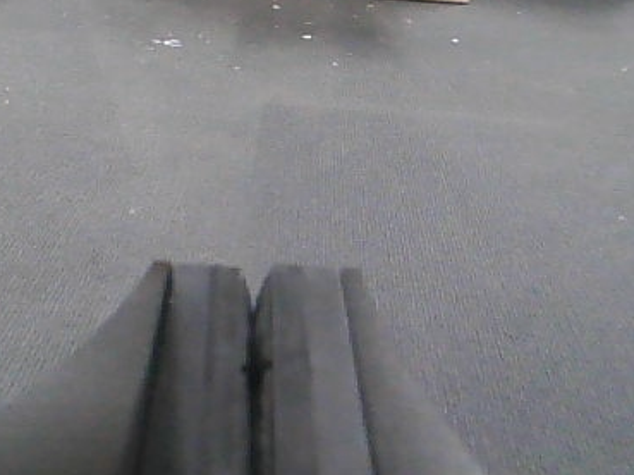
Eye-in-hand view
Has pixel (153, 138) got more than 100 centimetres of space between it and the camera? no
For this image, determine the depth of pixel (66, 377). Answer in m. 0.088 metres
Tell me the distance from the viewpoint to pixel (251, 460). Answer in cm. 8.4 centimetres
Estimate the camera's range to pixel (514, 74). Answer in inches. 28.2 inches
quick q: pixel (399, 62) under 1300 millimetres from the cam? yes
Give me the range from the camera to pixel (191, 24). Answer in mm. 751 millimetres
